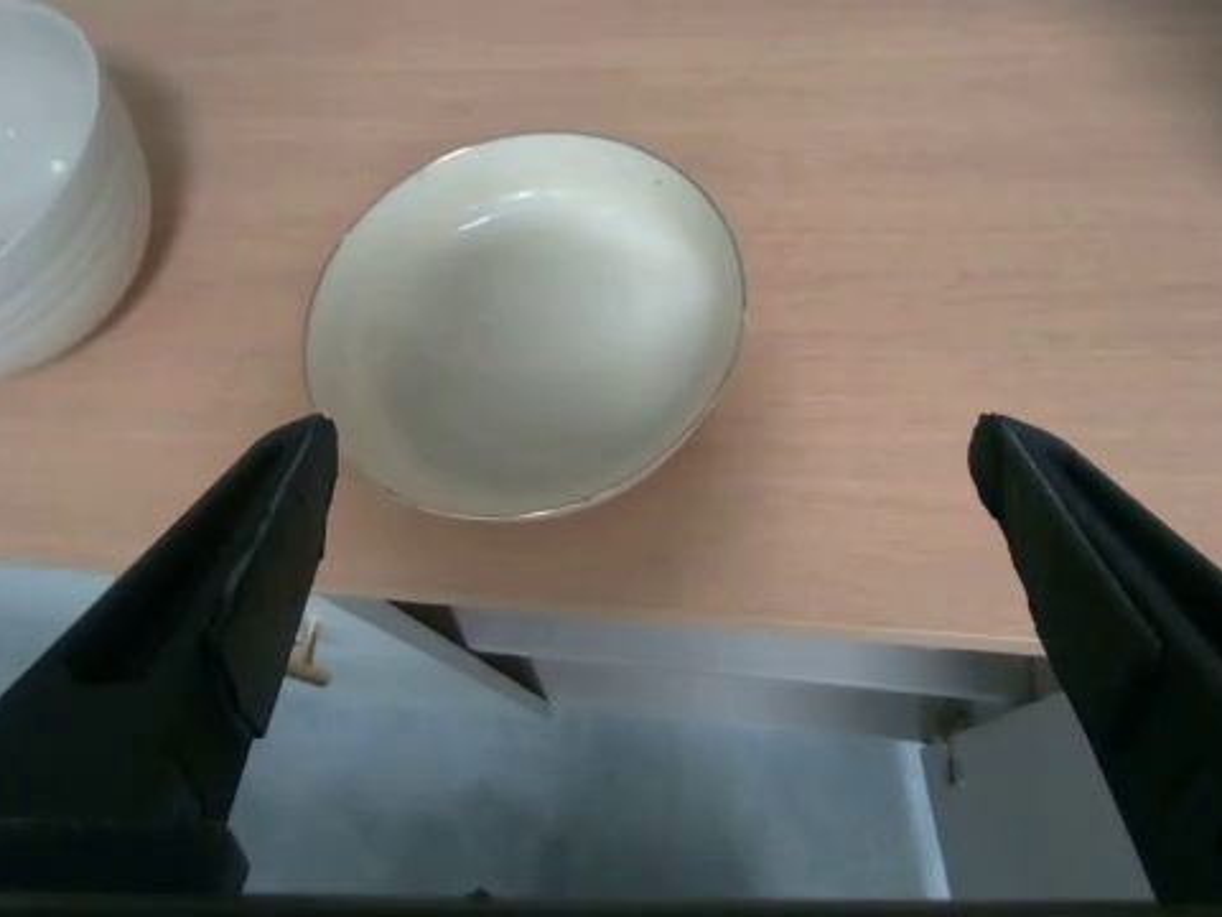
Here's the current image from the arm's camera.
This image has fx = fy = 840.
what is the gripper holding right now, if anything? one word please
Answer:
nothing
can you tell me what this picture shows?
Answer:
a shallow cream bowl with a thin dark rim sits on a light wooden surface between two black gripper fingers, with part of a white bowl-like container at the left and open cabinet doors below.
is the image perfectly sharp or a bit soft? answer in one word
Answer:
soft
How wide is the shallow bowl located at (528, 327), so I know how far to open the claw in cm?
Answer:
Approx. 14.0 centimeters.
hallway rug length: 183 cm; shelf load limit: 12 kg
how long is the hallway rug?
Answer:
183 cm
